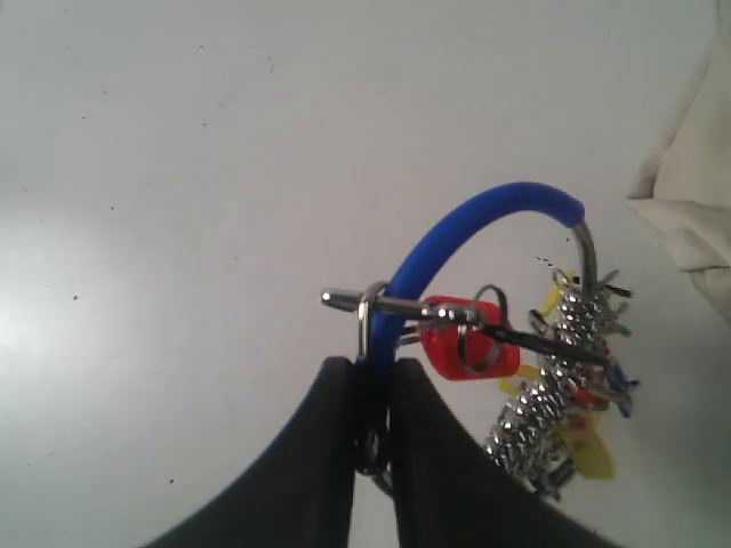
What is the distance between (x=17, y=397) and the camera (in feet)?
1.434

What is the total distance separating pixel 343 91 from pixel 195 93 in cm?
13.9

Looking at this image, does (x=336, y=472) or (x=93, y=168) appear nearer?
(x=336, y=472)

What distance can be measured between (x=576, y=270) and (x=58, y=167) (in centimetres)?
44.5

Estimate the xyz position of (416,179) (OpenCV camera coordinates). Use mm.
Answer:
(33, -43, 351)

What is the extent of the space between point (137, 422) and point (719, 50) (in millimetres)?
414

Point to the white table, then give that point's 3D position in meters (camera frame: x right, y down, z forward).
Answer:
(173, 171), at (-0.150, -0.060, 0.444)

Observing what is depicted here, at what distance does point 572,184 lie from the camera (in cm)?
30.8

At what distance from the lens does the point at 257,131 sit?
0.420m

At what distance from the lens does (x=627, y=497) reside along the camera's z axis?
25.4 cm

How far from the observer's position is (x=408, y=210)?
0.347 metres

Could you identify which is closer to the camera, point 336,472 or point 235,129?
point 336,472

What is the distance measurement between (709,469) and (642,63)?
0.687 feet

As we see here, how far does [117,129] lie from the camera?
48.9cm

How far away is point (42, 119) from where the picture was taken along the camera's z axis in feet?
1.771

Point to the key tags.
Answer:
(463, 336)

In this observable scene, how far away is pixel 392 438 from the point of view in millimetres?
84

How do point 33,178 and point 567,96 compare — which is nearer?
point 567,96

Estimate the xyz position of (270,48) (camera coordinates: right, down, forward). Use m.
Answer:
(-0.073, -0.157, 0.442)
